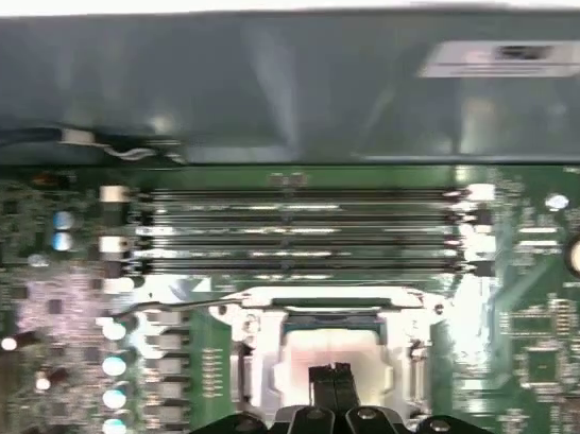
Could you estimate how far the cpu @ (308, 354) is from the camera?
roughly 17.5 cm
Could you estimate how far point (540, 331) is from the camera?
roughly 17.9 cm
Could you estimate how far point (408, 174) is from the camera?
roughly 18.1 cm
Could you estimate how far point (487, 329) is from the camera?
roughly 18.0 cm
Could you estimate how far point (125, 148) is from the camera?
roughly 16.2 cm
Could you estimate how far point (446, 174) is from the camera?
roughly 18.0 cm
